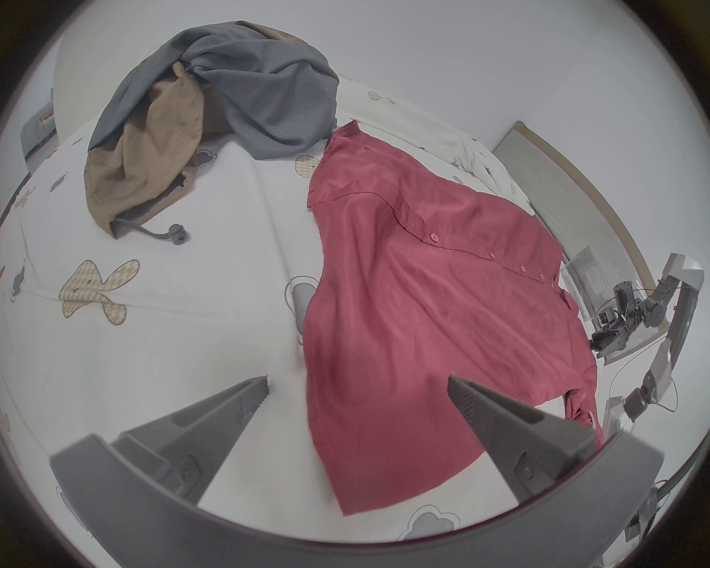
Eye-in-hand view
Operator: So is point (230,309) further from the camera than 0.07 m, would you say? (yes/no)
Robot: yes
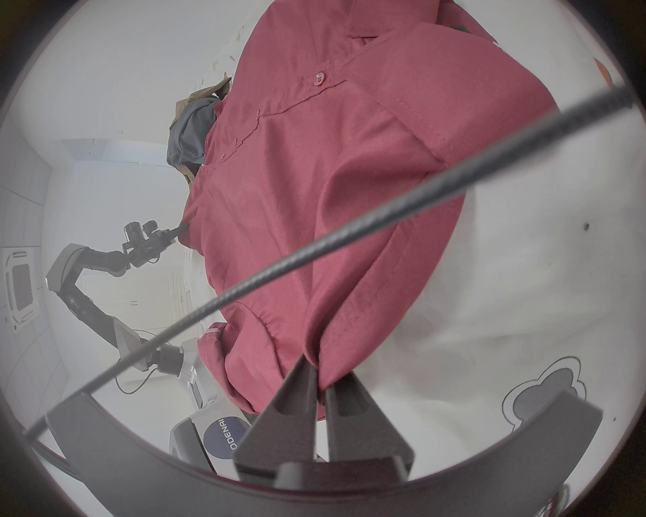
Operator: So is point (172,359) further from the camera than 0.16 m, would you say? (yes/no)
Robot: yes
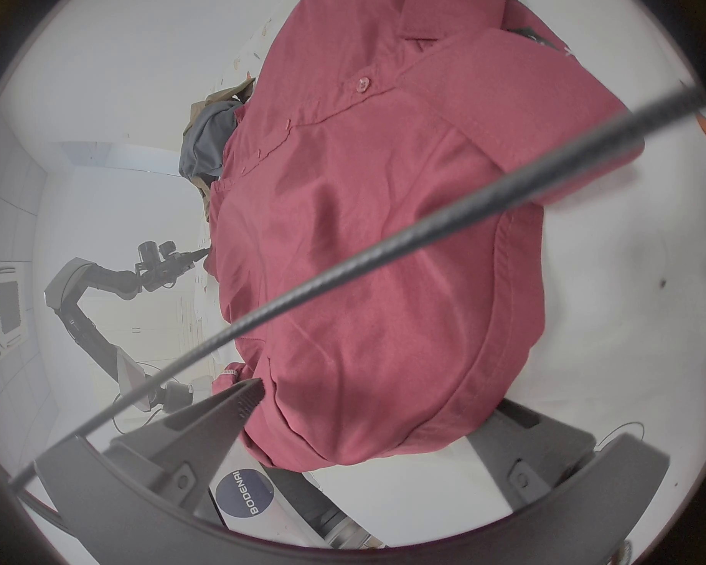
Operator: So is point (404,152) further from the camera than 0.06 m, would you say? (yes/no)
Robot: yes
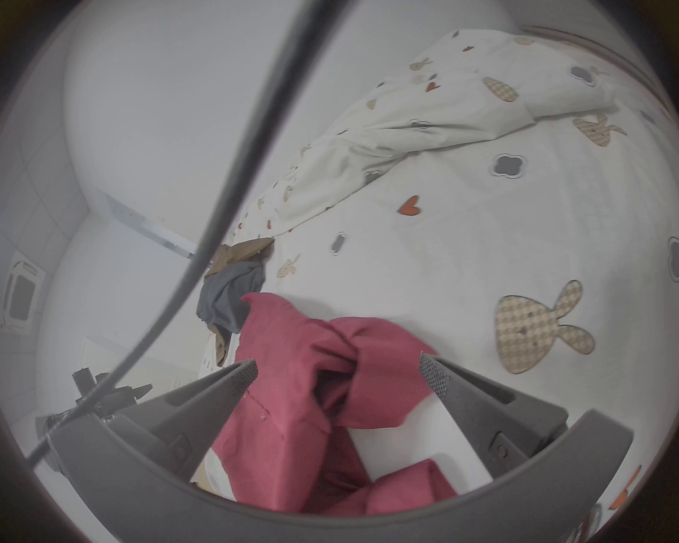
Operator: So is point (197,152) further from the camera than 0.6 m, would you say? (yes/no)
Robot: yes
